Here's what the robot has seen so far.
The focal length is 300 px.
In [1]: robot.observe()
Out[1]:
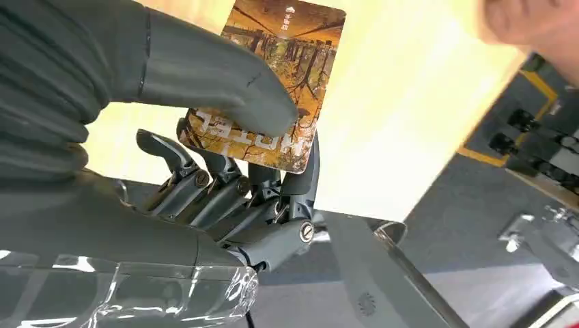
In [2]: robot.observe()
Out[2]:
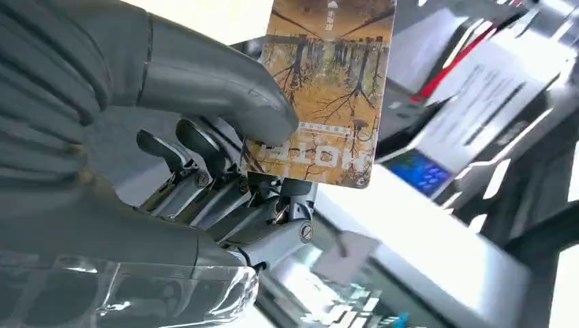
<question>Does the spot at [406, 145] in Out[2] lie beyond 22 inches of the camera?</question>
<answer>Yes</answer>
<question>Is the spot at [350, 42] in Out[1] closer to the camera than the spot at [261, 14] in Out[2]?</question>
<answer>Yes</answer>
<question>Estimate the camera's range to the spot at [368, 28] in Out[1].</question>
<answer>About 10.1 inches</answer>
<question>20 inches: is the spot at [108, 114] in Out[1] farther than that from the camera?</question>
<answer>No</answer>
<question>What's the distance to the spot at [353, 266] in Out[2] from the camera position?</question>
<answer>About 50.5 inches</answer>
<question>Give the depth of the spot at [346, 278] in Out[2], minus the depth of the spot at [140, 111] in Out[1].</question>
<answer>40.5 inches</answer>
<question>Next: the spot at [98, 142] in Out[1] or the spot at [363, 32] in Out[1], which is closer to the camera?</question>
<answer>The spot at [98, 142] in Out[1]</answer>
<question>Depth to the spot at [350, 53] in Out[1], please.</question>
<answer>About 10.4 inches</answer>
